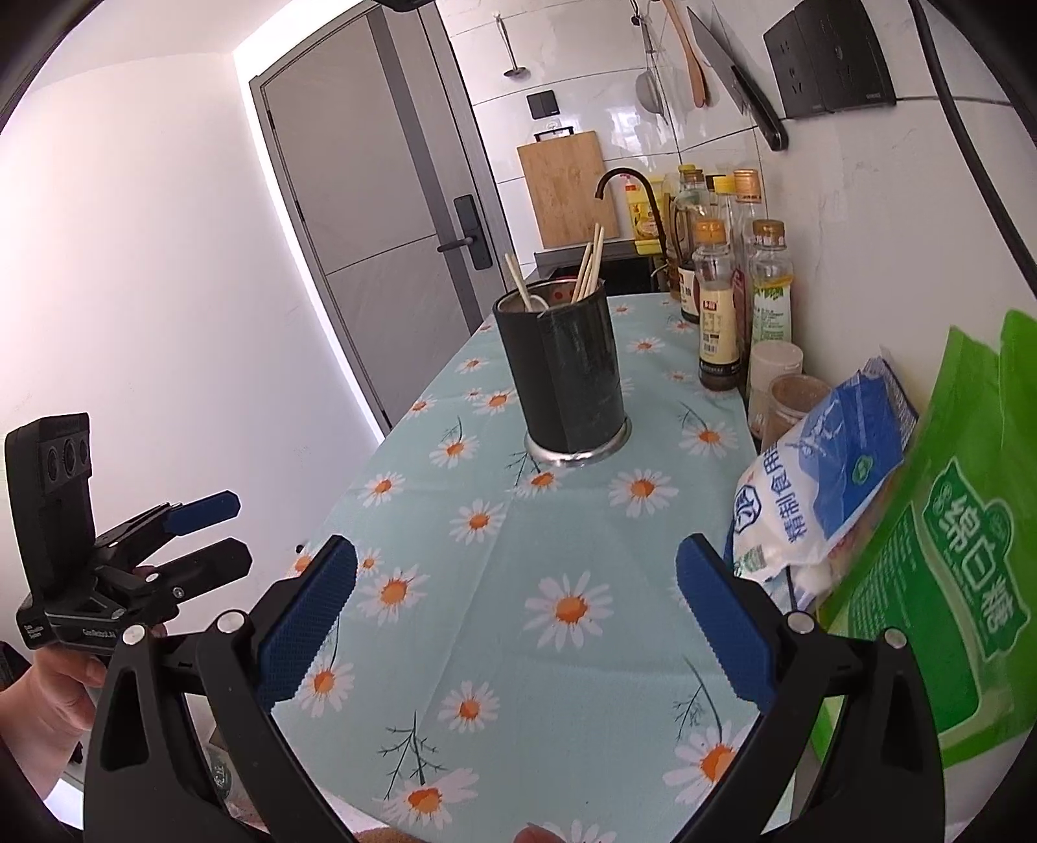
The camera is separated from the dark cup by 342 millimetres.
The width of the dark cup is 102 millimetres.
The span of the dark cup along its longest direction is 193 millimetres.
